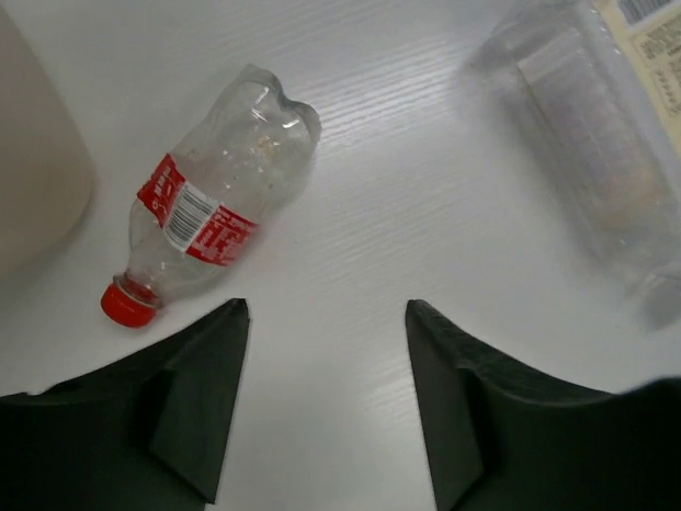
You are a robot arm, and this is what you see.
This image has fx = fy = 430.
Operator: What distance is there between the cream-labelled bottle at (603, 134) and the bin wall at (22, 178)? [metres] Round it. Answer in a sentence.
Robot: distance from the cream-labelled bottle at (603, 134) to the bin wall at (22, 178) is roughly 0.38 meters
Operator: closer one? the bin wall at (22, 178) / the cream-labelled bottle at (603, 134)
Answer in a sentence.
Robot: The nearer to the camera, of the bin wall at (22, 178) and the cream-labelled bottle at (603, 134), is the bin wall.
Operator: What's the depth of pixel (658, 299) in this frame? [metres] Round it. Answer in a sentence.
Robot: Looking through the camera, pixel (658, 299) is about 0.31 meters away.
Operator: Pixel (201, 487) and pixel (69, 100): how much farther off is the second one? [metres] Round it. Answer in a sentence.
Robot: Depth-wise, pixel (69, 100) exceeds pixel (201, 487) by 0.17 meters.
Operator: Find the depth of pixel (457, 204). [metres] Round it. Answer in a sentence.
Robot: In camera coordinates, pixel (457, 204) has a depth of 0.29 meters.
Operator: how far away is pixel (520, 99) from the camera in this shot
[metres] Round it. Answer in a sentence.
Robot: The depth of pixel (520, 99) is 0.29 meters.
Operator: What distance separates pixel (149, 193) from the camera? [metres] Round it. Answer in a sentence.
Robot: The distance between the lens and pixel (149, 193) is 0.23 meters.
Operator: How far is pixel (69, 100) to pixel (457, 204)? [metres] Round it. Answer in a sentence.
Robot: Measured in 3D, the distance from pixel (69, 100) to pixel (457, 204) is 0.25 meters.
